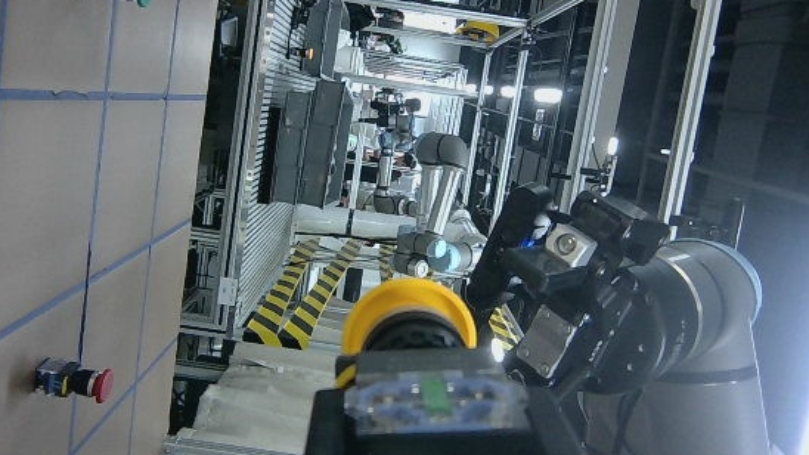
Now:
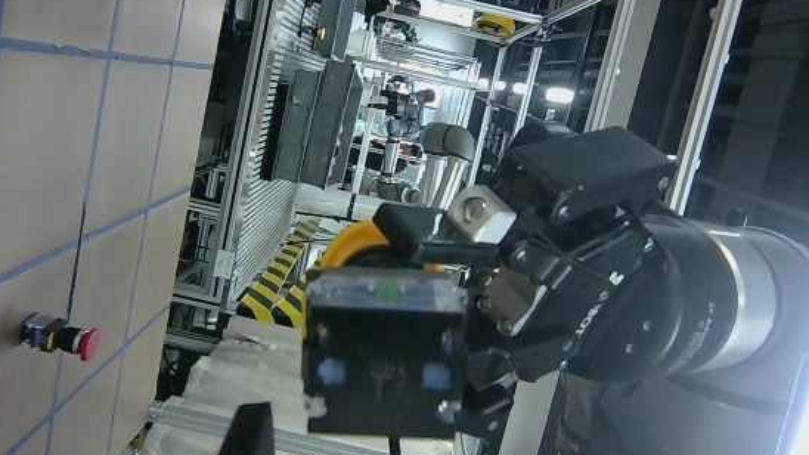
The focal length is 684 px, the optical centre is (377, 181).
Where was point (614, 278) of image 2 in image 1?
moved
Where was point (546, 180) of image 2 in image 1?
moved
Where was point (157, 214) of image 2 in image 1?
[160, 249]
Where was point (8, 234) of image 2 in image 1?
[18, 282]
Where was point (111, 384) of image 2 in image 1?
[126, 422]
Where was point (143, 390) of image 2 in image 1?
[156, 426]
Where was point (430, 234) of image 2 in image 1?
moved
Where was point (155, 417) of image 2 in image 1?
[169, 451]
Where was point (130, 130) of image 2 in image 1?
[130, 167]
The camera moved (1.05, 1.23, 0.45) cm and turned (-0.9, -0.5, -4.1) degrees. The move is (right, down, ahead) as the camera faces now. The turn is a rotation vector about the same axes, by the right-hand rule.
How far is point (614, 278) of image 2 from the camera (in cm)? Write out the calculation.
Same point in image 1: it moved, so can't triangulate
Depth by eye ≈ 27.1 cm
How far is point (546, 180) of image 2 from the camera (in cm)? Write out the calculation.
Same point in image 1: it moved, so can't triangulate
Depth by eye ≈ 22.1 cm
